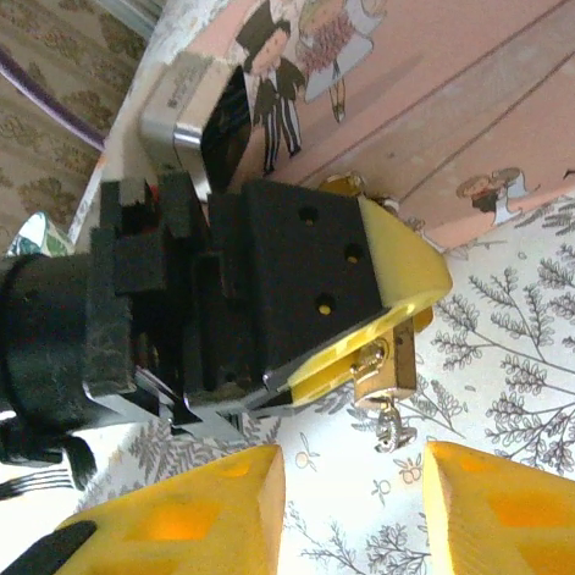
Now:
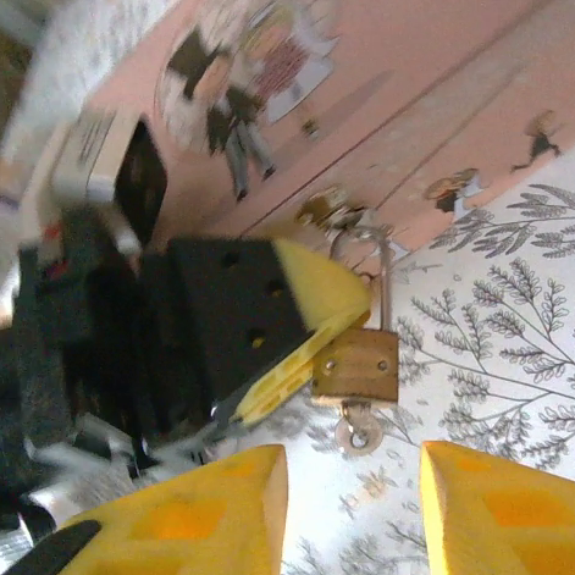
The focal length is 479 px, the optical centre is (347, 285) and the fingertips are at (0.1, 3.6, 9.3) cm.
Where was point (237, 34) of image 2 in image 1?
[298, 7]
